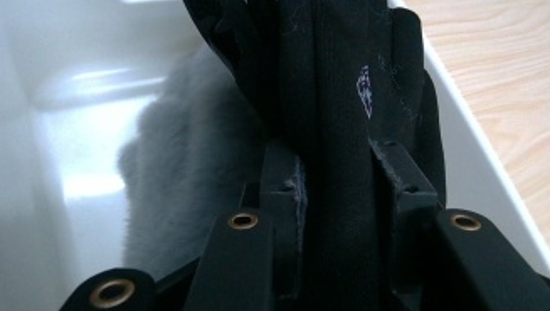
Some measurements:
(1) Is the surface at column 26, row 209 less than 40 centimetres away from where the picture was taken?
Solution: Yes
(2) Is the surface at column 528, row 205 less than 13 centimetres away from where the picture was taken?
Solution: No
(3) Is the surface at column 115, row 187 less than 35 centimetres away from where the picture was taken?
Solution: Yes
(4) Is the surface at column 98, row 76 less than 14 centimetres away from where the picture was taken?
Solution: No
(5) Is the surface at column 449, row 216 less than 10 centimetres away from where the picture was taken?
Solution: Yes
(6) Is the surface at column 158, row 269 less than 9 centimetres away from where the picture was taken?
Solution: No
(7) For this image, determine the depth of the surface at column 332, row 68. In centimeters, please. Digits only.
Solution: 8.9
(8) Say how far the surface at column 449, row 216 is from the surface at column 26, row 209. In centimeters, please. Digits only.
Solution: 19.8
